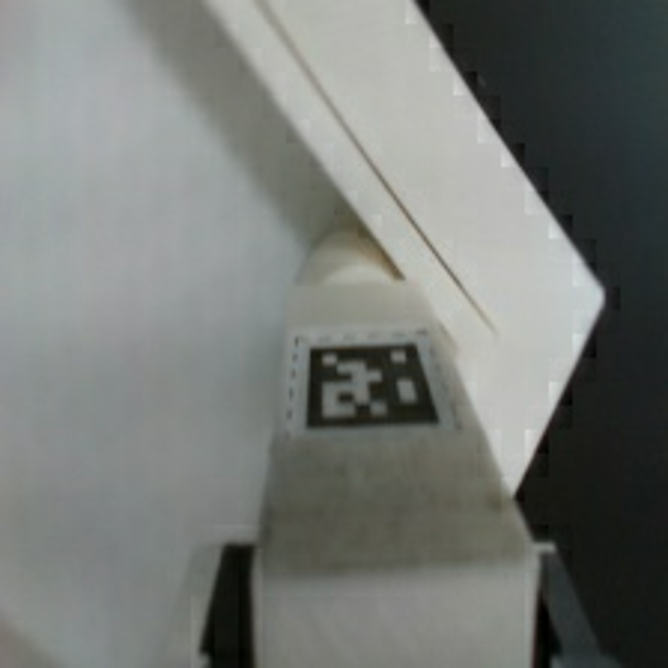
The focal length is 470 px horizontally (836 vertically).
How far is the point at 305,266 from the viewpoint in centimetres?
13.5

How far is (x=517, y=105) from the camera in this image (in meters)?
0.14

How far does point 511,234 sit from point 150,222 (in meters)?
0.10

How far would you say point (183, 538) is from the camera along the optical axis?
15.0 centimetres

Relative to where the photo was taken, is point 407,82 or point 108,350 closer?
point 407,82

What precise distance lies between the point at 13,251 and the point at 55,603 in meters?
0.06

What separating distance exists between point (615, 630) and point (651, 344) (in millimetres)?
61

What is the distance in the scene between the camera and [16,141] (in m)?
0.13

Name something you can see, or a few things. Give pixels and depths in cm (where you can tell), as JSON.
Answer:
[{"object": "peg", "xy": [365, 448]}, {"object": "round corner socket", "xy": [344, 269], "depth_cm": 12.0}]

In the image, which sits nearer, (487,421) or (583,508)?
(487,421)

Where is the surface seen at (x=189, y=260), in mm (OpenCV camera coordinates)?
(-43, -11, 136)

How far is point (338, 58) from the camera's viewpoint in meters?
0.11

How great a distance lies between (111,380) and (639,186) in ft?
0.54

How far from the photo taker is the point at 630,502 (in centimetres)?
16.3

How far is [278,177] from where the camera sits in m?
0.13

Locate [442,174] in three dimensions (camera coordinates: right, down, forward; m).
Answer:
(0.025, -0.021, 0.114)

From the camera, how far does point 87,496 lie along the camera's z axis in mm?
145
